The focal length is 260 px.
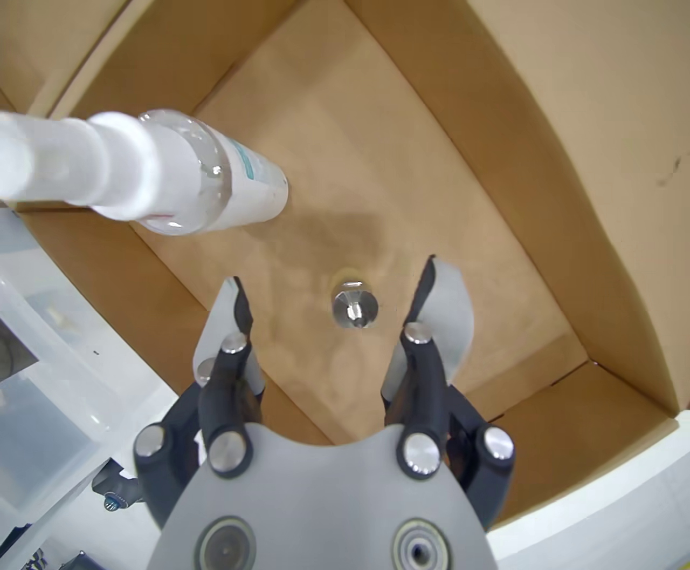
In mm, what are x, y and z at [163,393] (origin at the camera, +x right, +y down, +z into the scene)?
(-153, 105, 222)

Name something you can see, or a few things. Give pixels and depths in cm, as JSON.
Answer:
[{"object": "white bottle", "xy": [189, 178], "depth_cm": 7.3}]

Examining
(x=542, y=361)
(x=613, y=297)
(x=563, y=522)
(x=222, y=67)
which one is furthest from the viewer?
(x=563, y=522)

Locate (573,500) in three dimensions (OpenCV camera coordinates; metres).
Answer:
(0.227, 0.213, 0.212)

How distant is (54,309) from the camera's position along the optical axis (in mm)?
212

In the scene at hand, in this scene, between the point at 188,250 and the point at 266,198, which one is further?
the point at 188,250

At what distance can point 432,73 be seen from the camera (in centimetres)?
12.2

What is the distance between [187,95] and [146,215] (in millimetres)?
125

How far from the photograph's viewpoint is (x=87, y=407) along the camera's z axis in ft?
0.780

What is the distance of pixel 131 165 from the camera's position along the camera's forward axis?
0.057 meters

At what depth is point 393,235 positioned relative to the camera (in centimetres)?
16.7

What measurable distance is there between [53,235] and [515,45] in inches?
9.27

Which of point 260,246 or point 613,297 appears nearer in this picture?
point 613,297

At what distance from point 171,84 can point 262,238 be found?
0.098 meters

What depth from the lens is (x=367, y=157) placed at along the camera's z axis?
0.515ft

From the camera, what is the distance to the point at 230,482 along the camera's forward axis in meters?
0.052

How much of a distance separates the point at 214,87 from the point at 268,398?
0.214 m

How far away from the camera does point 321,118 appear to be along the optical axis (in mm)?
154
